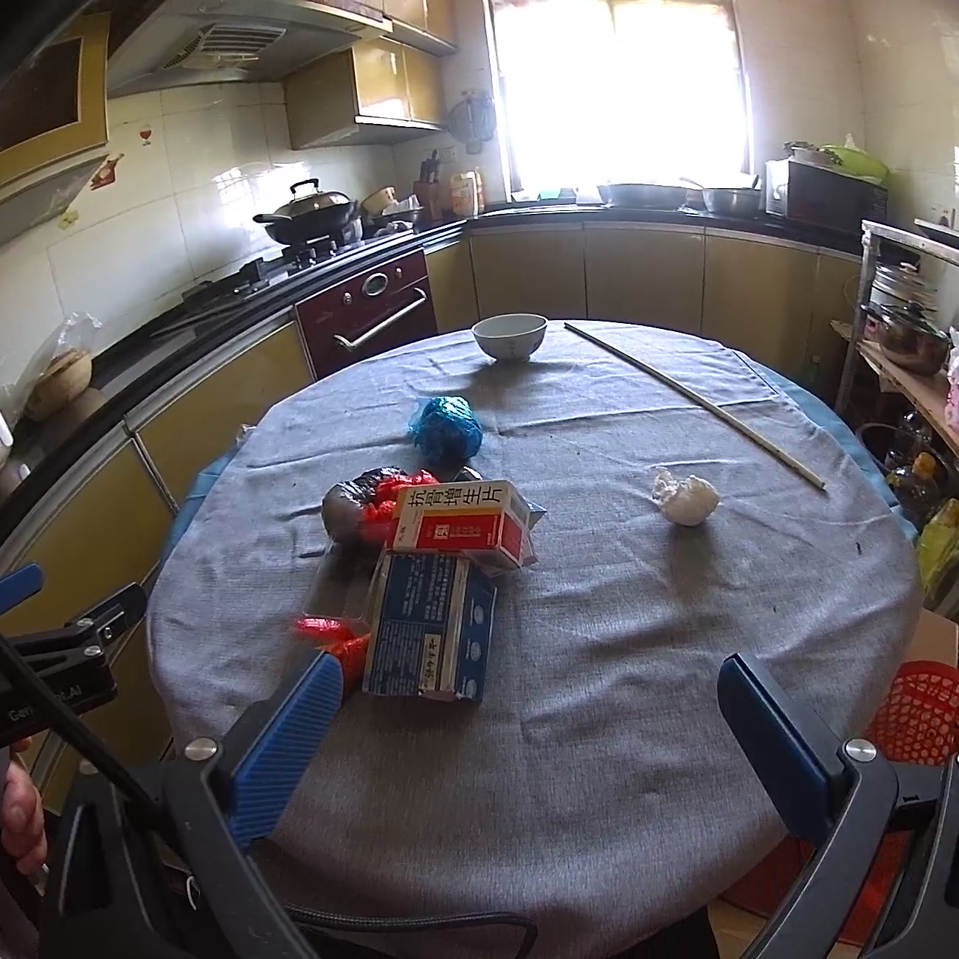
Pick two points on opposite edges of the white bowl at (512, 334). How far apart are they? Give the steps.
True span ≈ 10.2 cm
Edge pixels: (474, 337), (544, 337)
Apparent span = 544 - 474 = 70 px
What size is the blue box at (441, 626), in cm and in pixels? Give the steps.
True span ≈ 7.8 cm
Edge pixels: (371, 621), (492, 631)
Apparent span = sqrt((492 - 371)^2 + (631 - 621)^2) = 121 px
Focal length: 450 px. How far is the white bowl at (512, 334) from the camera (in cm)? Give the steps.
Depth = focal length * true span / apparent span = 450 * 10.2 / 70 = 65.6 cm
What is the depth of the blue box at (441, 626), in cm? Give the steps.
Depth = focal length * true span / apparent span = 450 * 7.8 / 121 = 29.0 cm
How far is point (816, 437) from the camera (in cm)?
44.2
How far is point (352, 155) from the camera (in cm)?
140.5
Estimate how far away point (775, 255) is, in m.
1.185
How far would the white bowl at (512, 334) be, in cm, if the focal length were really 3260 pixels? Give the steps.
Depth = focal length * true span / apparent span = 3260 * 10.2 / 70 = 475.0 cm
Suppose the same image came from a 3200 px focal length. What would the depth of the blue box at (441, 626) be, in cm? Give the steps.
Depth = focal length * true span / apparent span = 3200 * 7.8 / 121 = 206.3 cm
